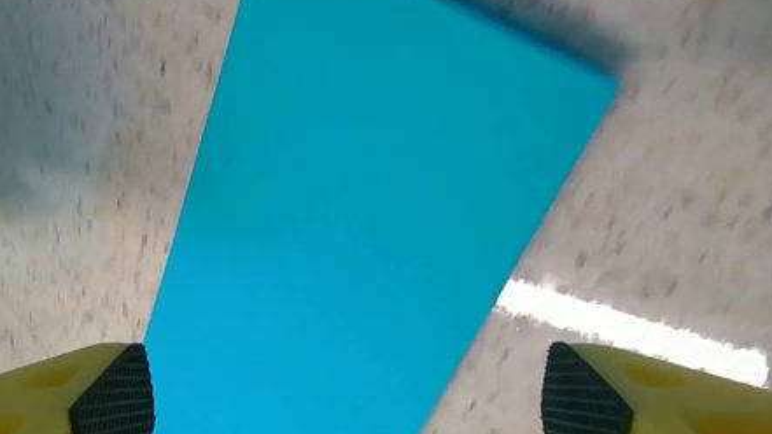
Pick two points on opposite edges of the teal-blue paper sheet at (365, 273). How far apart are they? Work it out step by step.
Actual size ≈ 9.5 cm
Edges: (189, 184), (476, 330)
Size in the image = √((476 − 189)² + (330 − 184)²) = 322 px
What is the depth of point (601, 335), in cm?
15.9
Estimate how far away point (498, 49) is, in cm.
15.6
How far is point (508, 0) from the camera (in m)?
0.153
